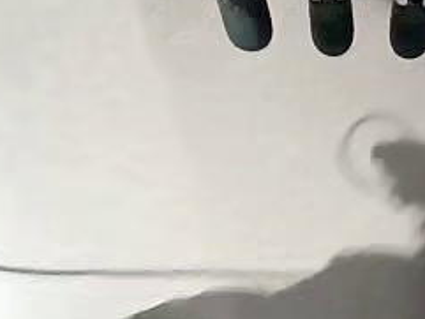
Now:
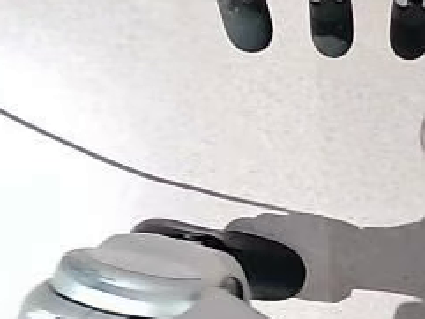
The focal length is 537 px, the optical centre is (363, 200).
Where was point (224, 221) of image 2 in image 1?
[121, 318]
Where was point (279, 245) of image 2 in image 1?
out of view
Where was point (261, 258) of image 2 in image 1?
out of view
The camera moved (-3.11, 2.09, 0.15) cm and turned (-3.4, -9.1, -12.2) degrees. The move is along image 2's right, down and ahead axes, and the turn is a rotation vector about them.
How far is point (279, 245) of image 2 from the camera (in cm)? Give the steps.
Same point in image 1: out of view, so can't triangulate
Depth by eye ≈ 66.7 cm
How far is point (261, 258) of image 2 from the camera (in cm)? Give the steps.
Same point in image 1: out of view, so can't triangulate
Depth by eye ≈ 64.5 cm
